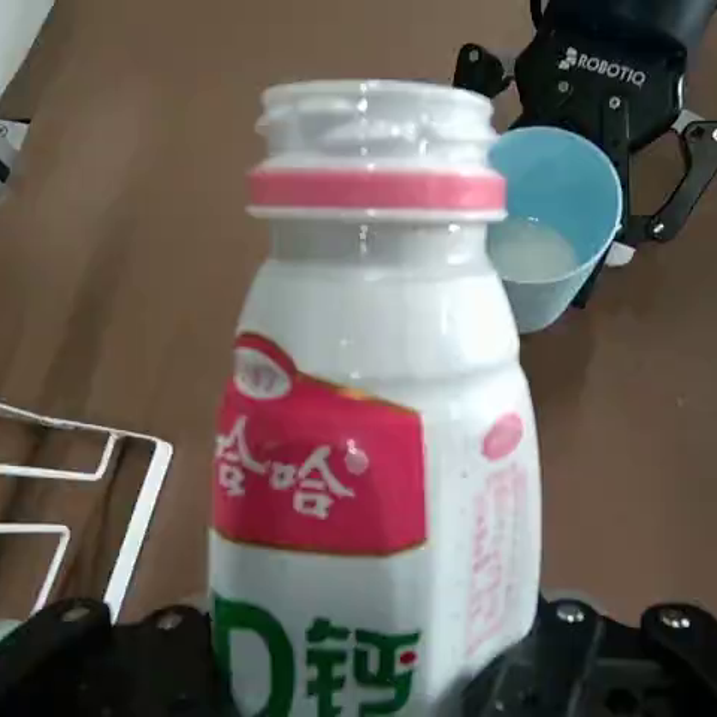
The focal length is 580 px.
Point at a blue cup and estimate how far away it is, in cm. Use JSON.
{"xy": [563, 190], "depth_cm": 28.6}
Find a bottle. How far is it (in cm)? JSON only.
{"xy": [374, 531], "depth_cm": 7.9}
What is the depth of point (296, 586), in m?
0.08
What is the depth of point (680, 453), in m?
0.29
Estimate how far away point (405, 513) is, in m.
0.08
